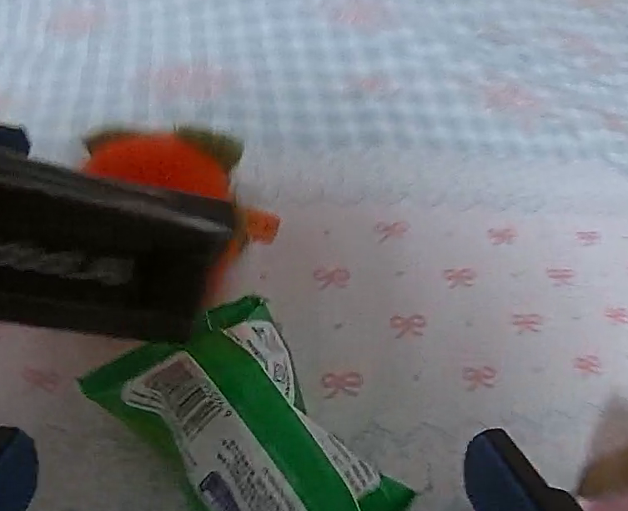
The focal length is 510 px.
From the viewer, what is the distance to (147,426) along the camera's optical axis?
150 mm

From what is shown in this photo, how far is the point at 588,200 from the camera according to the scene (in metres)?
0.256

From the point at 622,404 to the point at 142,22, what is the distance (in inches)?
12.94

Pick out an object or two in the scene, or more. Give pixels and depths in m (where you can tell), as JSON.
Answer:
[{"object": "plush", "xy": [155, 164]}, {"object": "green packet", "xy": [254, 457], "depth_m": 0.129}]

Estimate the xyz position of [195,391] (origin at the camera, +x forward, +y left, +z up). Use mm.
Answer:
(141, 33, -39)

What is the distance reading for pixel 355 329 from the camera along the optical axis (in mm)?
194

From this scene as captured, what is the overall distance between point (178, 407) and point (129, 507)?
0.144 feet

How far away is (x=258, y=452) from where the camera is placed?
0.423ft

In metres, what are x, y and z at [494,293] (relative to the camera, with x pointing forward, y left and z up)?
(0.214, -0.079, -0.016)

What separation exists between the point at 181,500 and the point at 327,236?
120 millimetres

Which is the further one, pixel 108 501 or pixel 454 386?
pixel 454 386

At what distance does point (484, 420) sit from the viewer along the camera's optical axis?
7.12 inches

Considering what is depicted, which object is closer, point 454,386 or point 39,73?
point 454,386

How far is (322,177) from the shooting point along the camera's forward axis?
0.777 ft

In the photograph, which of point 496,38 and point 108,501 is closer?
point 108,501

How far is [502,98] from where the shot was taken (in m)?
0.291

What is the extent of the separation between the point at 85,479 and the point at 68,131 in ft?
0.552

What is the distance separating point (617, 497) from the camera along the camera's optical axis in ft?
0.464
